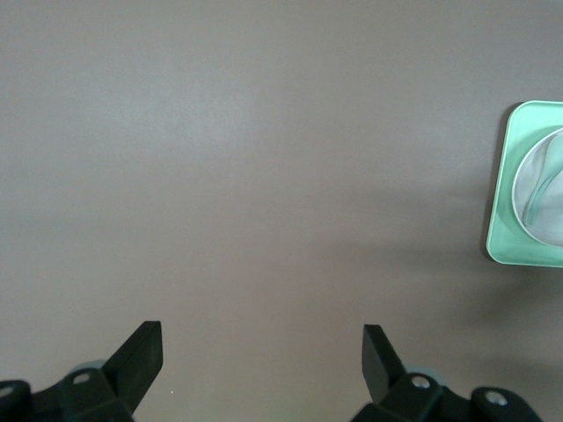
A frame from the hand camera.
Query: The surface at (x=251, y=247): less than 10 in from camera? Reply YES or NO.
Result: NO
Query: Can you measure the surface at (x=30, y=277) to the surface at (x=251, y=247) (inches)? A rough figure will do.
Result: ~16 in
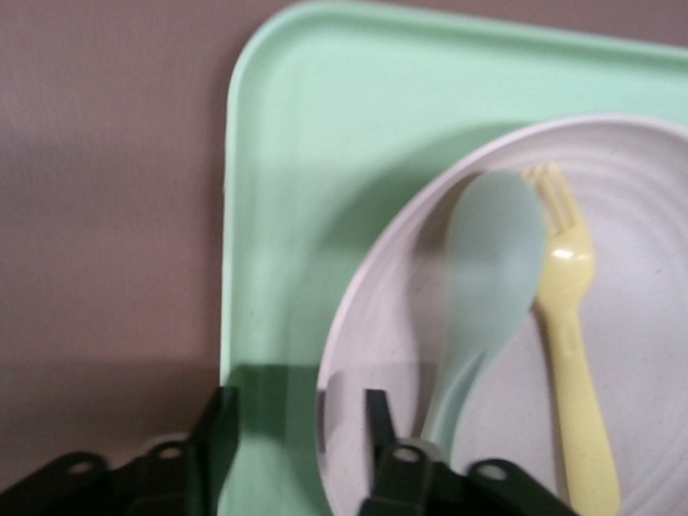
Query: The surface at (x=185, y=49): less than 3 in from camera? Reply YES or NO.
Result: NO
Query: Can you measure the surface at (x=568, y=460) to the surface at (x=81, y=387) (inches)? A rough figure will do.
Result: ~7 in
